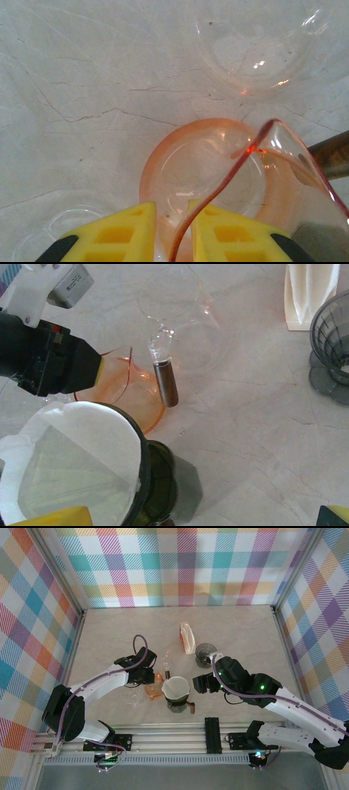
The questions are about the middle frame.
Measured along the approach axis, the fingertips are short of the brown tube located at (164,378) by 22.5 centimetres.
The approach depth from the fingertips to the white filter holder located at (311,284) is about 28.8 centimetres.
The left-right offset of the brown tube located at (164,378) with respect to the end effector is 4.3 centimetres to the left.
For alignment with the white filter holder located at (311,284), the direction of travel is right.
